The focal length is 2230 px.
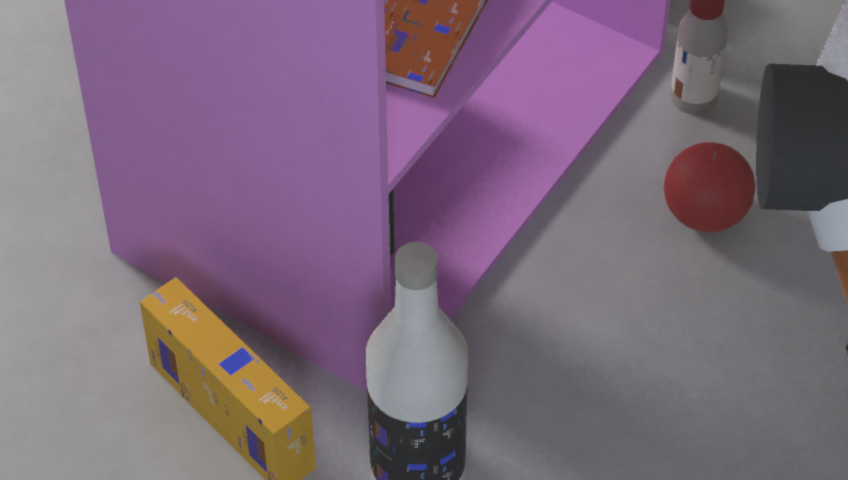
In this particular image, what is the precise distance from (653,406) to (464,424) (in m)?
0.211

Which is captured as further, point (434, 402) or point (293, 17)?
point (434, 402)

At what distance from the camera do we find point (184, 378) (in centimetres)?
181.9

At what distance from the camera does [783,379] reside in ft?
6.105

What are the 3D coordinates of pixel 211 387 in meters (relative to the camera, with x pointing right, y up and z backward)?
(-0.170, -0.118, -1.777)

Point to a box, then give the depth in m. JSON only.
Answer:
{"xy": [228, 384], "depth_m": 1.749}

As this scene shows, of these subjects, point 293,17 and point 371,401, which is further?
point 371,401

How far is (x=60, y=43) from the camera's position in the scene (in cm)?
209.8

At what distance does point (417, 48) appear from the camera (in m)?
1.703

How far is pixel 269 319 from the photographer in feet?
6.114

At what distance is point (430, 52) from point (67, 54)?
0.517m

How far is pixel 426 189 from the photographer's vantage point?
1.975m

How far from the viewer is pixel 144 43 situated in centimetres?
167.3

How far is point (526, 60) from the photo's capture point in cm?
207.0

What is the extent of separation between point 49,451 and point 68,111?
0.370 m

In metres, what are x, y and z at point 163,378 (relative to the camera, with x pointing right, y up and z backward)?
(-0.218, -0.116, -1.863)

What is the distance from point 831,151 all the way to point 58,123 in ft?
2.593
